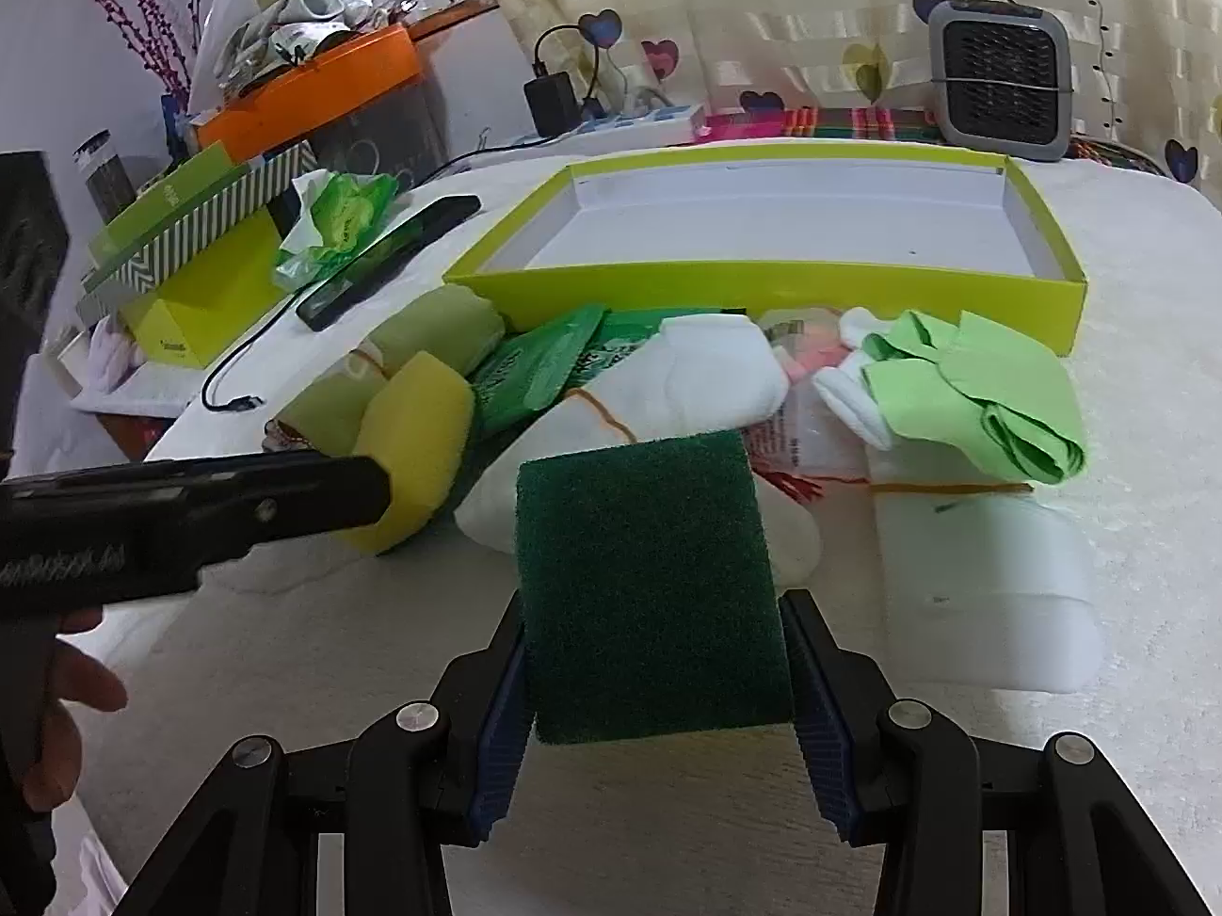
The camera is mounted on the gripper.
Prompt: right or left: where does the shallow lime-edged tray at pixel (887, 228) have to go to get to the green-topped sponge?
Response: left

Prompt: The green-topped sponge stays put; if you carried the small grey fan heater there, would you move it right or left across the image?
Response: left

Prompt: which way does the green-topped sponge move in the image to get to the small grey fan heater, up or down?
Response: up

